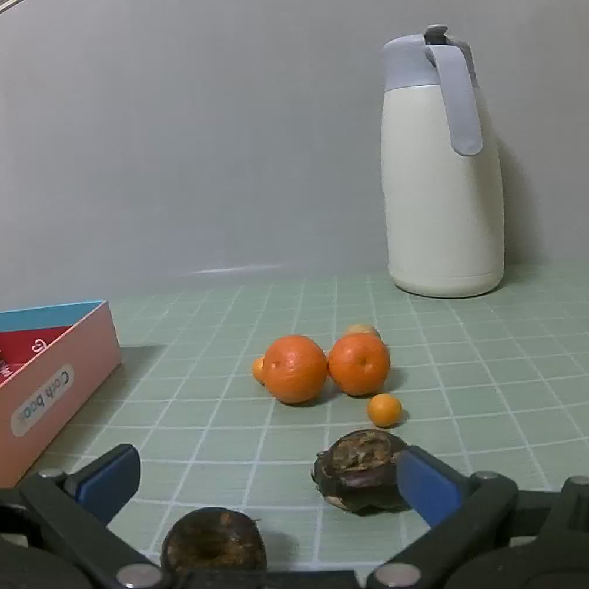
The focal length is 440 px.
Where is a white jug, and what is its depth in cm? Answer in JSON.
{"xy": [442, 187], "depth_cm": 37.2}
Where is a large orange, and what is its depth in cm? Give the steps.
Pixel: (295, 362)
Endpoints: (294, 335), (294, 403)
Apparent size = 403 - 335 = 68 px
True size ≈ 4.3 cm
Distance = focal length × true size / apparent size = 440 × 4.3 / 68 = 27.8 cm
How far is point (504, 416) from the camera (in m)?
0.235
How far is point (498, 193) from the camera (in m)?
0.382
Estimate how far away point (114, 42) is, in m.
0.485
